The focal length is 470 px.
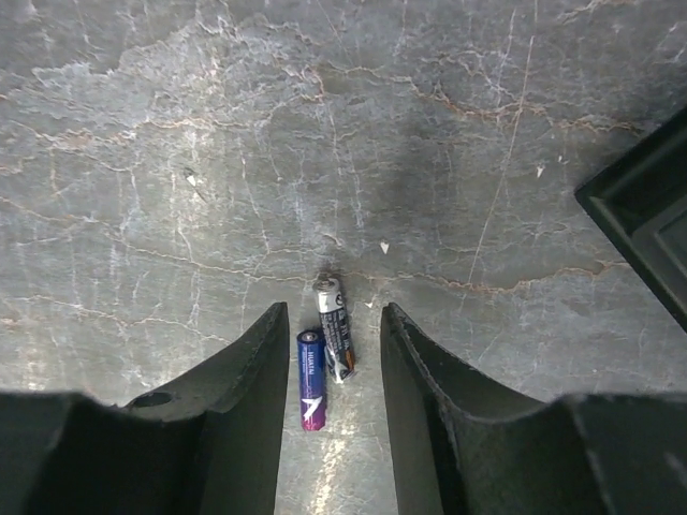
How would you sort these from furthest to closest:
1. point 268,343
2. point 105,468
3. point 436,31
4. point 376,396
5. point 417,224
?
point 376,396 > point 417,224 > point 436,31 > point 268,343 > point 105,468

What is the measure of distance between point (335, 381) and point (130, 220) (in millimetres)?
100

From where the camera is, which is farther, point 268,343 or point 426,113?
point 426,113

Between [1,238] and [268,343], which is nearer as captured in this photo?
[268,343]

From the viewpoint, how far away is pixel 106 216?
0.171m

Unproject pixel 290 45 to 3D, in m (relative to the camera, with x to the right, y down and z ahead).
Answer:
(-0.016, -0.066, 0.144)

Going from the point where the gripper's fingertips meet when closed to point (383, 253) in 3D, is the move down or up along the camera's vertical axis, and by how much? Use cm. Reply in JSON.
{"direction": "up", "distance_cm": 1.9}

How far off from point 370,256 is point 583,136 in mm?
80

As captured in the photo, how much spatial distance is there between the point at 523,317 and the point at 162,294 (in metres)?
0.139

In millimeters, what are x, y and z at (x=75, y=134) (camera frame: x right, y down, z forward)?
(-93, -43, 160)

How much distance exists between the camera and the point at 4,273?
184 millimetres

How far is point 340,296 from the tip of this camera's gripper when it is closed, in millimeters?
26

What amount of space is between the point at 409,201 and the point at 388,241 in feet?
0.055

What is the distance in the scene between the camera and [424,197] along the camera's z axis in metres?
0.159

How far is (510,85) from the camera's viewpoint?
5.63 inches

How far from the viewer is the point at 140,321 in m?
0.188

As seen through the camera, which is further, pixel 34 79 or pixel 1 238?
pixel 1 238

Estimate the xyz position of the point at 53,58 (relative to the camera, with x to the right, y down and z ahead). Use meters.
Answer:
(-0.095, -0.065, 0.151)

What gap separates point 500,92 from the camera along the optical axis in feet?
0.473

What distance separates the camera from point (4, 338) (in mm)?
197

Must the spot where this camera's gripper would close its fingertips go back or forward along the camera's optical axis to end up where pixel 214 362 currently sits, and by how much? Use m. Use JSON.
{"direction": "back", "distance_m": 0.054}

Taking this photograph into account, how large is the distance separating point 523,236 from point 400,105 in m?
0.062

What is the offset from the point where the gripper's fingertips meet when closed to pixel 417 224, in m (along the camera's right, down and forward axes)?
(0.028, -0.029, 0.014)

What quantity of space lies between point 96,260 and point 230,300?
0.054 m

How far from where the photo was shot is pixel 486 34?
0.454ft

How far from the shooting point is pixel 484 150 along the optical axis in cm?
15.1

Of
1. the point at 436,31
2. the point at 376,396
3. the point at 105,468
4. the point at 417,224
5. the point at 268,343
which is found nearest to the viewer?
the point at 105,468
